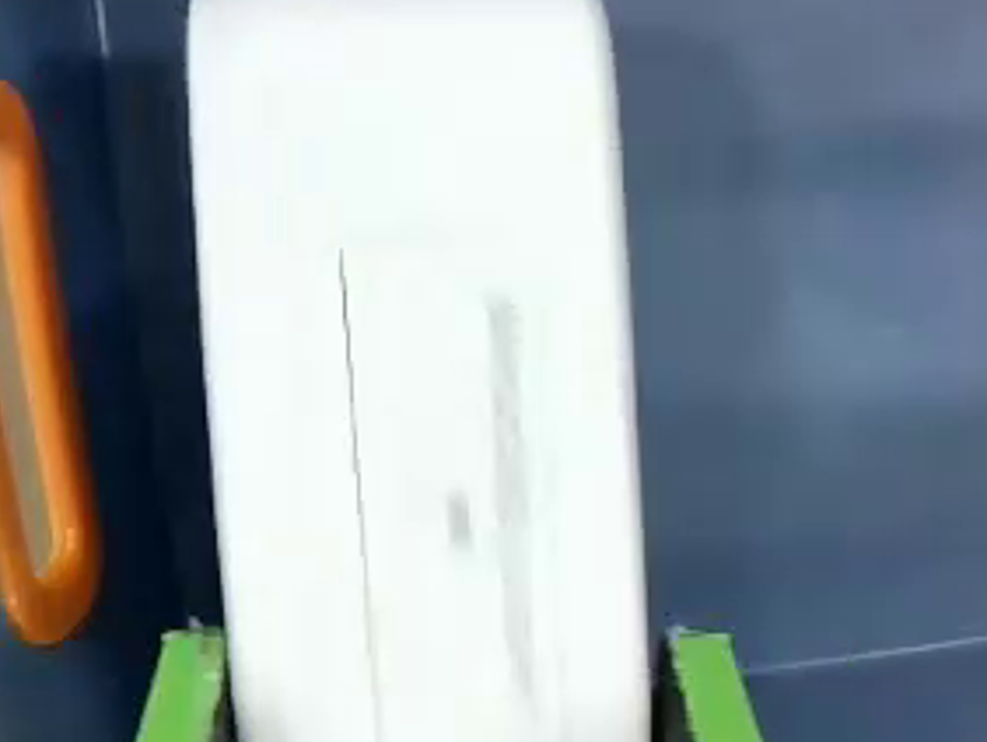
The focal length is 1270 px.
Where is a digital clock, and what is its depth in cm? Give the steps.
Location: (421, 467)
Endpoints: (213, 513), (640, 488)
Apparent span = √((640 − 213)² + (513 − 488)²) = 428 px
Actual span ≈ 4.5 cm
Distance from the camera = focal length × actual span ÷ apparent span = 1270 × 4.5 ÷ 428 = 13.4 cm
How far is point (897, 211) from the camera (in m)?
0.229
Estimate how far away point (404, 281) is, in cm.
13.1
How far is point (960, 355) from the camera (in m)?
0.235
